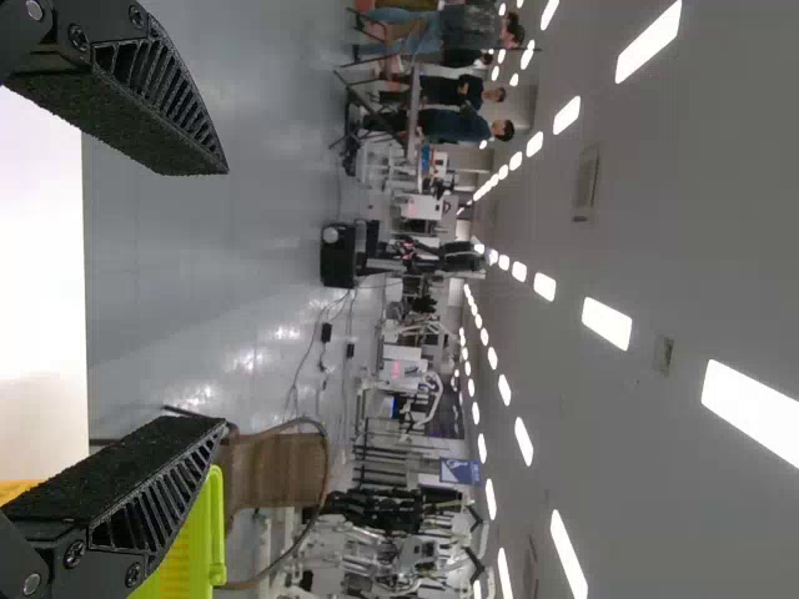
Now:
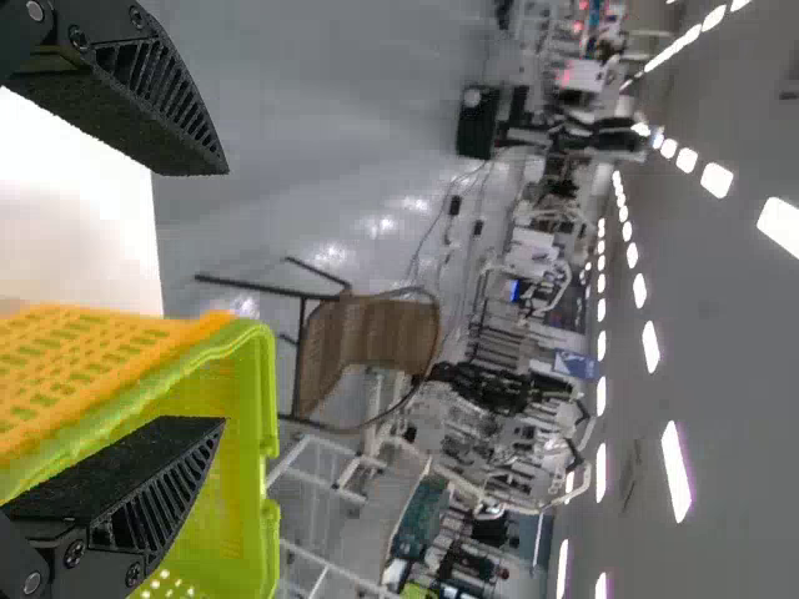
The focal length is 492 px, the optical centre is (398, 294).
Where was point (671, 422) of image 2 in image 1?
[555, 513]
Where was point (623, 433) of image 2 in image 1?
[516, 533]
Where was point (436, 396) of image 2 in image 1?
[330, 531]
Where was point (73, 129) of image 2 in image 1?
[31, 326]
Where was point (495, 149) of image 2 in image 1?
[356, 277]
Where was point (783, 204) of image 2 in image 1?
[596, 302]
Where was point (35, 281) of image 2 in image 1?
out of view
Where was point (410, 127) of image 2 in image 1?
[277, 266]
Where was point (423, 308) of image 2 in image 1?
[311, 438]
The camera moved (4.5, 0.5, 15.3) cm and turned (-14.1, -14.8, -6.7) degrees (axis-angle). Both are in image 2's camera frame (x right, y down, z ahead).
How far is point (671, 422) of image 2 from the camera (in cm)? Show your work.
In image 1: (555, 513)
Lens distortion: small
Corrected for the turn = (555, 513) rotated by (14.1, 14.8, 6.7) degrees = (669, 420)
Shift in x = 669 - 671 = -2 px, too small to triangulate
Estimated depth ≈ 511.0 cm
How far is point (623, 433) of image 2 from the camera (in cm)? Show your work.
In image 1: (516, 533)
Lens distortion: small
Corrected for the turn = (516, 533) rotated by (14.1, 14.8, 6.7) degrees = (622, 430)
Shift in y = 430 - 433 = -3 px, too small to triangulate
Estimated depth ≈ 687.1 cm
